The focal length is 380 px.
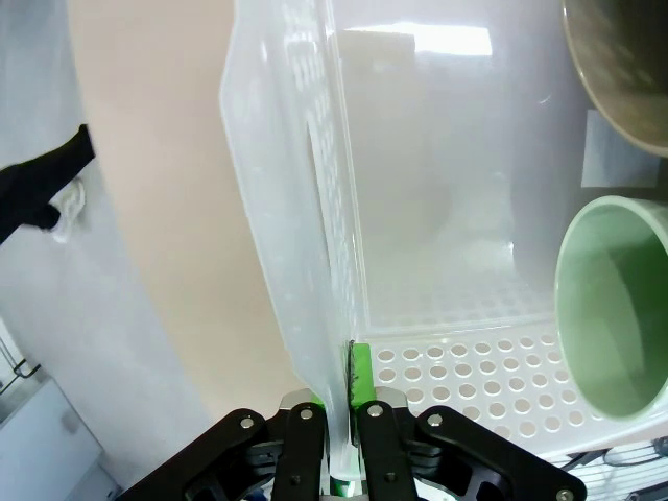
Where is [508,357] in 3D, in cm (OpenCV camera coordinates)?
(10.4, 6.0, 20.2)

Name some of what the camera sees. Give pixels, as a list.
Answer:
- basket [303, 209]

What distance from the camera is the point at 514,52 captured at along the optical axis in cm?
14.9

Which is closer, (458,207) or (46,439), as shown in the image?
(458,207)

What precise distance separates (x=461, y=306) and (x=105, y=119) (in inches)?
10.60

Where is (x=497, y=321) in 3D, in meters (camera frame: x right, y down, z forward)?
(0.103, 0.042, 0.221)

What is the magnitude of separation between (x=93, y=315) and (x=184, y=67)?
203.9cm

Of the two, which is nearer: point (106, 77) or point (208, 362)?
point (106, 77)

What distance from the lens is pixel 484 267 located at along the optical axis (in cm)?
20.7

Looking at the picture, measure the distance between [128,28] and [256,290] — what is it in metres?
0.197

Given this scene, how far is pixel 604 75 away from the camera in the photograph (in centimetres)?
13.6

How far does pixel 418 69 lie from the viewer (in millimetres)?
163

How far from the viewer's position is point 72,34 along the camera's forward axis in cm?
19.3

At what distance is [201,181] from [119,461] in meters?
3.821

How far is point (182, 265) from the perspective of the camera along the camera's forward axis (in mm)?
260

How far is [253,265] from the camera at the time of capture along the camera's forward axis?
0.242 meters

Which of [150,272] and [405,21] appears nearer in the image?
[405,21]

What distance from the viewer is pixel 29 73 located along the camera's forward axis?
4.108 ft
